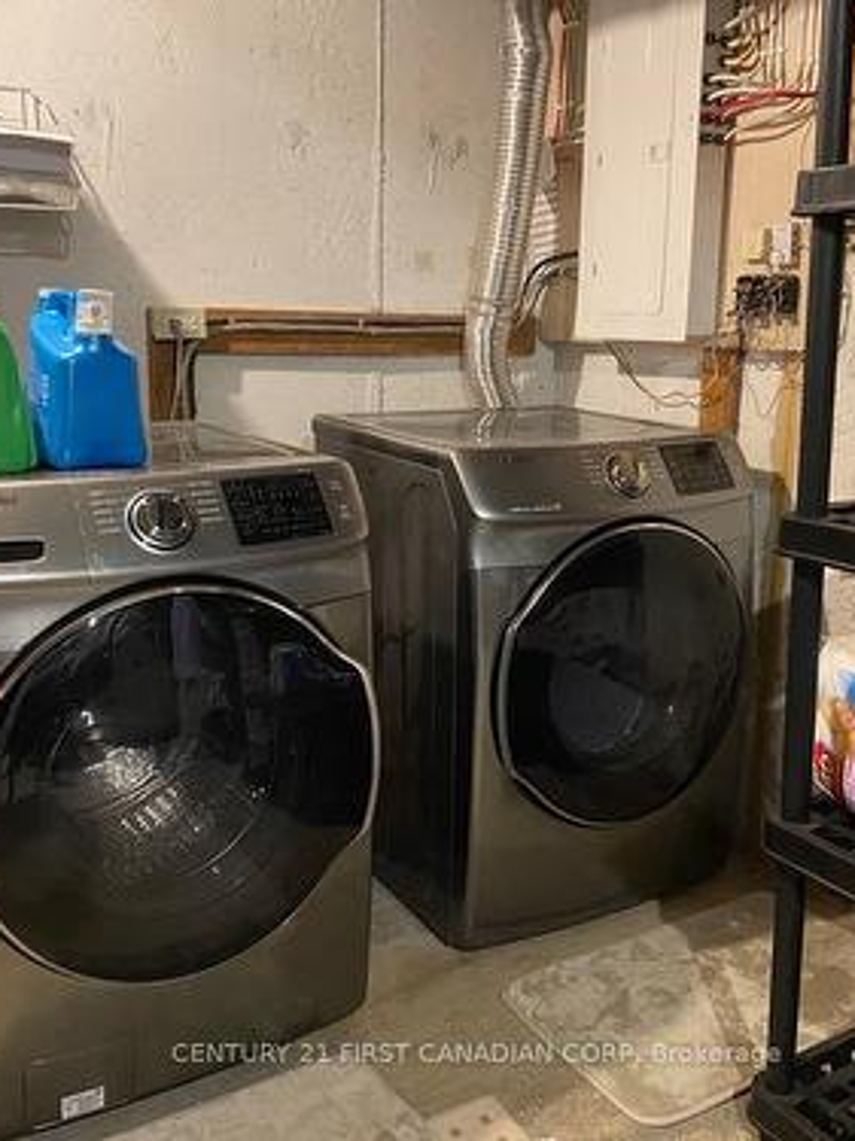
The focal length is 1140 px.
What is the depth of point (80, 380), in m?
1.60
